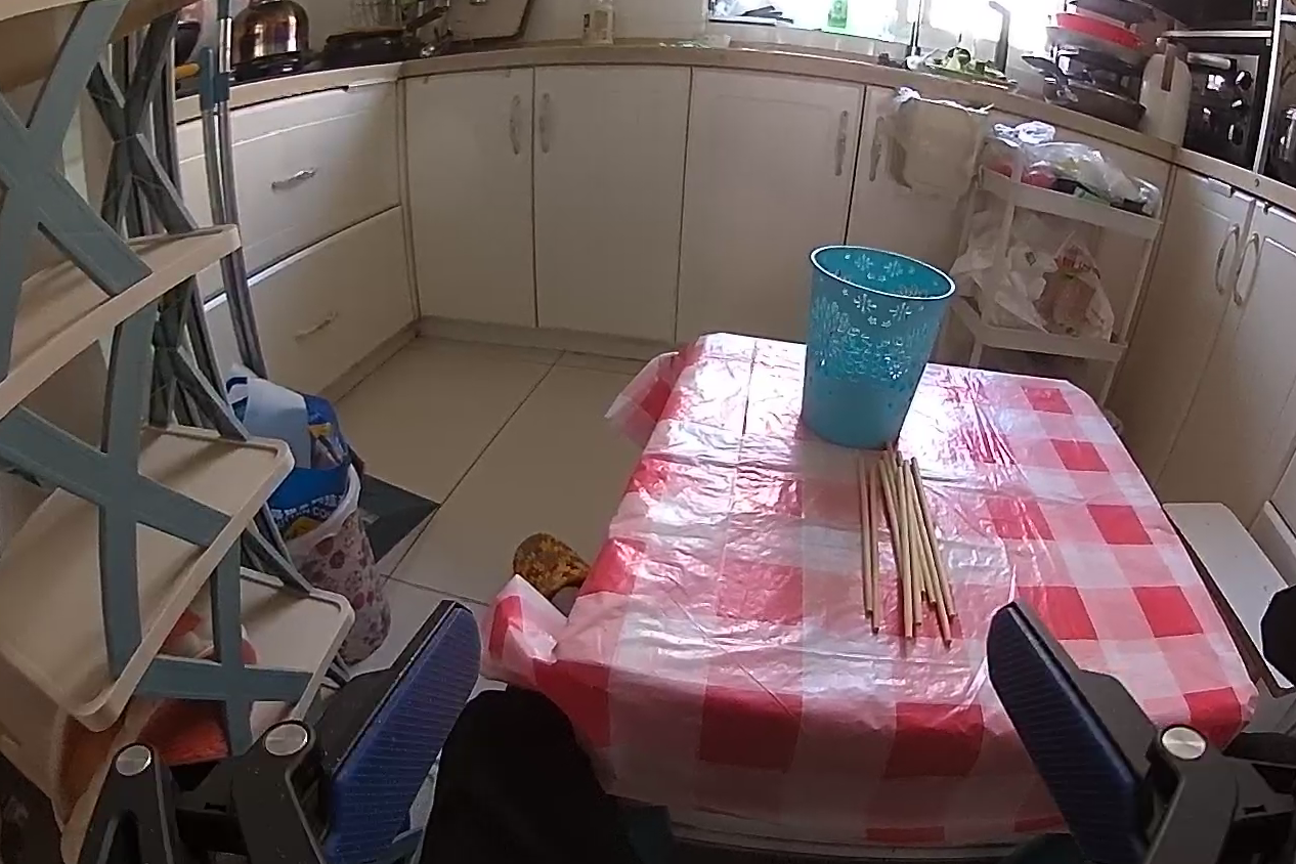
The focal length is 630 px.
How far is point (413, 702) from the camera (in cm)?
8.5
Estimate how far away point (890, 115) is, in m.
1.170
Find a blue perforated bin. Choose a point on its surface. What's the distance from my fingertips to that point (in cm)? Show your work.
Where the fingertips would meet: pixel (727, 594), depth ≈ 13.1 cm
Blue perforated bin: pixel (878, 302), depth ≈ 49.2 cm
Forward = object depth - fingertip depth = 49.2 - 13.1 = 36.1 cm
Right of the fingertips ≈ 12.1 cm
Down from the fingertips ≈ -13.8 cm
Total distance = sqrt(forward^2 + right^2 + down^2) = sqrt(36.1^2 + 12.1^2 + (-13.8)^2) = 40.5 cm
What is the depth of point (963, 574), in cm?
44.0
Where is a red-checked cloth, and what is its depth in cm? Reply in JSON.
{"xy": [720, 672], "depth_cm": 34.9}
